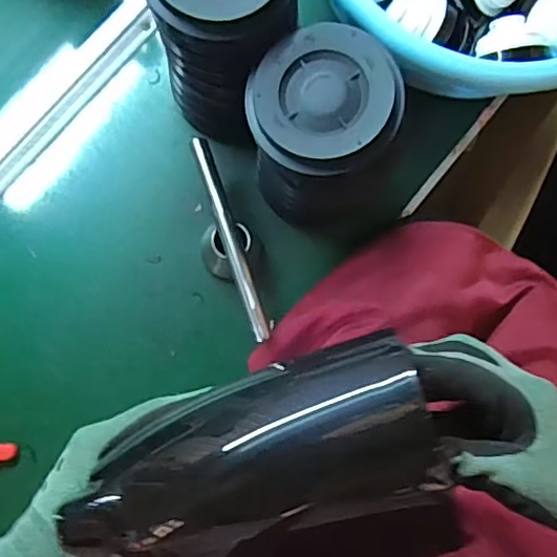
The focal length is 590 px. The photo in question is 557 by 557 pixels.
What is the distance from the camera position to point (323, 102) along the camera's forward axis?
0.476 m

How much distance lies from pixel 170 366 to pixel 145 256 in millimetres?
119

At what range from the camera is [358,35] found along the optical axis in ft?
1.543

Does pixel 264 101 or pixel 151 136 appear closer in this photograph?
pixel 264 101

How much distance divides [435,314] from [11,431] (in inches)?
17.17

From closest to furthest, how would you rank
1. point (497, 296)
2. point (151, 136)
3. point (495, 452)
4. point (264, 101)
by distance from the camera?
1. point (495, 452)
2. point (264, 101)
3. point (497, 296)
4. point (151, 136)

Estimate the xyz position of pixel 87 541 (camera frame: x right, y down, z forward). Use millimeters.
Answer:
(-94, 129, 287)

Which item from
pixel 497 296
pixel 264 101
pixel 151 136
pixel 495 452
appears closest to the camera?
pixel 495 452

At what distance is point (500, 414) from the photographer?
1.031 feet

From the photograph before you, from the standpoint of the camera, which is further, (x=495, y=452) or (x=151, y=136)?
(x=151, y=136)

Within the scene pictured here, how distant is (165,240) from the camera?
0.642 metres

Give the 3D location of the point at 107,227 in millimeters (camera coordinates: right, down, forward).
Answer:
(-177, -52, 638)

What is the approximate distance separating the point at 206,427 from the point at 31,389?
33.6cm

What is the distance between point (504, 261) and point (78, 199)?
1.463ft

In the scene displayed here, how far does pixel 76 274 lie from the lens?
632 millimetres

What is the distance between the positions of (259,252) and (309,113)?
0.201m

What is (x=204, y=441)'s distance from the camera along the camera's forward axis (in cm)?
35.1

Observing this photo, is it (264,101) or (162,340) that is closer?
(264,101)

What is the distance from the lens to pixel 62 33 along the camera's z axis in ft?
2.147

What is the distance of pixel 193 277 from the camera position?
640 millimetres

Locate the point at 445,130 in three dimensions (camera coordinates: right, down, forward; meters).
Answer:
(0.185, -0.162, 0.661)

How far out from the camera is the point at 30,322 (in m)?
0.623

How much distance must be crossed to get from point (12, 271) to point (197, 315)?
0.191 meters
